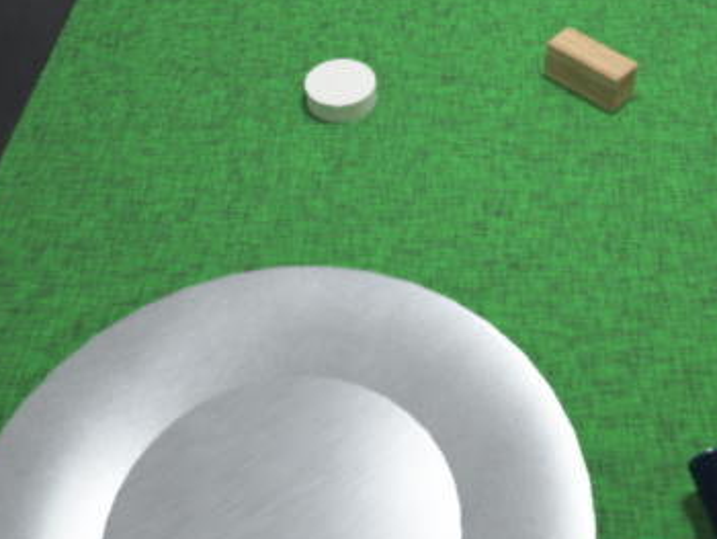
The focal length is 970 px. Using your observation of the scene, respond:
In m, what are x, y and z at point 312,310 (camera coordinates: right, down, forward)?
(-0.022, 0.020, 0.488)

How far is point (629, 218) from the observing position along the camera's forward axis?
0.526 metres

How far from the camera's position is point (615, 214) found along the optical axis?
52.9 centimetres

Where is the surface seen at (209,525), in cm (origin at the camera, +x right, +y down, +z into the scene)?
(-6.2, 10.8, 43.3)

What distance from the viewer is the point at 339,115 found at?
586 millimetres

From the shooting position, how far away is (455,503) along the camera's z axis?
42.9cm

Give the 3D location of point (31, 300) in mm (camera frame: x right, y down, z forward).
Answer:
(-165, 15, 522)

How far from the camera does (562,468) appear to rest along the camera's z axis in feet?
1.379

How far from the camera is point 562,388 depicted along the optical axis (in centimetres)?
46.4

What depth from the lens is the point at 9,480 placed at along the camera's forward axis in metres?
0.442

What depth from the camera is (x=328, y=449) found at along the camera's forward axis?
0.450 meters

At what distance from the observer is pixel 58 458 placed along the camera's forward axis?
0.450 m
